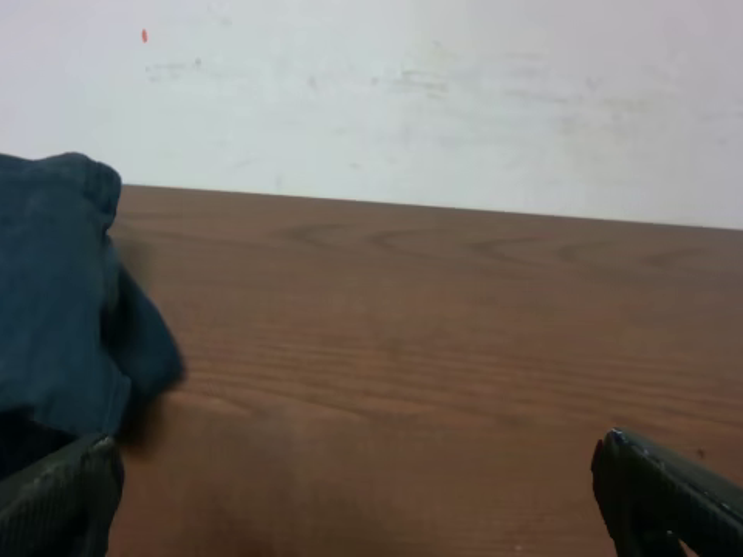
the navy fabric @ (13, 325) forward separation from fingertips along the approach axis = 11.8 centimeters
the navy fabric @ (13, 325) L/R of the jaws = left
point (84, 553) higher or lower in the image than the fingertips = lower
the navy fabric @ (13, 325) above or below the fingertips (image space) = above
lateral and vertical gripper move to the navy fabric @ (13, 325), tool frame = left 15.3 centimeters / down 4.3 centimeters
